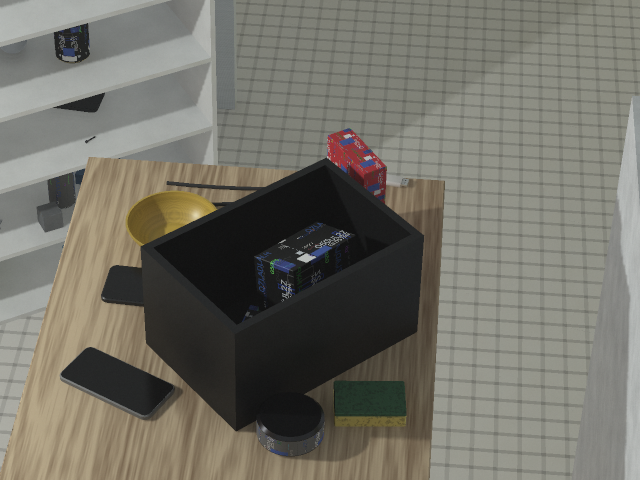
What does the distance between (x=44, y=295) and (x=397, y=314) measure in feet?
5.02

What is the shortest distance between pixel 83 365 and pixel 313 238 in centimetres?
34.1

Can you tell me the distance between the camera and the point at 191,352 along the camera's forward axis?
240.2cm

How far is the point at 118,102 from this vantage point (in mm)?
3811

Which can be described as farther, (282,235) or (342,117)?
(342,117)

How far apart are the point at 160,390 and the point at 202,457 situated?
0.401 feet

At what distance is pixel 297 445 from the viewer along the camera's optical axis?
2.34 m

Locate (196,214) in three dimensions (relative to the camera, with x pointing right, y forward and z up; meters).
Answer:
(-0.174, 2.682, 0.036)

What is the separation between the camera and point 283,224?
253.9cm

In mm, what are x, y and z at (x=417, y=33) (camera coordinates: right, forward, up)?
(236, 4607, 501)

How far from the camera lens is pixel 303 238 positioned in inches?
96.44

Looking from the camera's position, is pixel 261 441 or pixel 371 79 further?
pixel 371 79

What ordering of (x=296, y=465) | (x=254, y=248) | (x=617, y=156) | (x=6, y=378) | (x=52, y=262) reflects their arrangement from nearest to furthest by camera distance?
(x=296, y=465) < (x=254, y=248) < (x=6, y=378) < (x=52, y=262) < (x=617, y=156)

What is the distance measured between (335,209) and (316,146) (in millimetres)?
1720

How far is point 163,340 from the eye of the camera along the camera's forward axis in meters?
2.46

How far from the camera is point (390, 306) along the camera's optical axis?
246.1cm

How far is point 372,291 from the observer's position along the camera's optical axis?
95.14 inches
